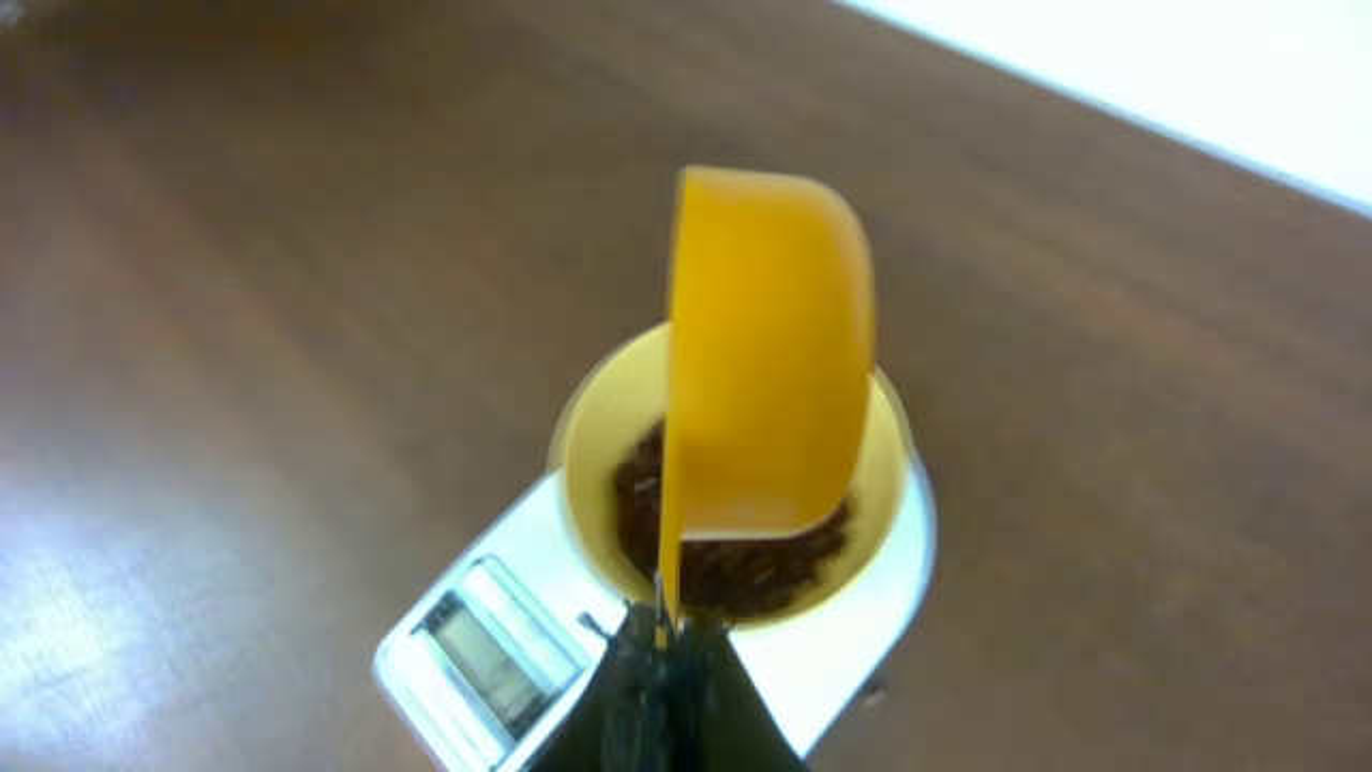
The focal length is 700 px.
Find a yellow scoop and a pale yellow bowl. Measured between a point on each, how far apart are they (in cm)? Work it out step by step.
Yellow scoop: pixel (768, 361), depth ~ 10.8 cm
Pale yellow bowl: pixel (616, 406), depth ~ 26.8 cm
Offset across the image ~ 4.0 cm
Depth offset = 26.8 - 10.8 = 16.0 cm
Total distance = sqrt(offset across the image**2 + depth offset**2) = sqrt(4.0**2 + 16.0**2) = 16.5 cm
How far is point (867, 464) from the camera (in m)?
0.25
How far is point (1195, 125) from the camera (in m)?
0.38
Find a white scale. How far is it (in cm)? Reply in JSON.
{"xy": [487, 655], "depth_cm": 28.0}
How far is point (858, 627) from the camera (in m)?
0.25
